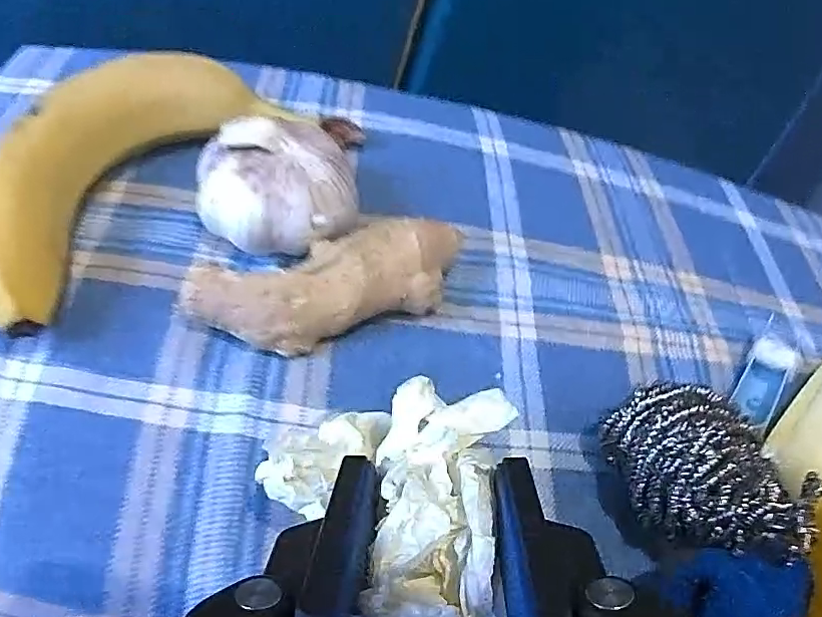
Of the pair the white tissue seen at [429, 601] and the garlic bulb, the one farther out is the garlic bulb.
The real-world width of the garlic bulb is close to 0.051 metres.
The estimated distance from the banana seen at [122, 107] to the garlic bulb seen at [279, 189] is 0.073 metres.
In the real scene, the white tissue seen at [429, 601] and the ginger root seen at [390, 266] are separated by 0.108 metres, point to point.
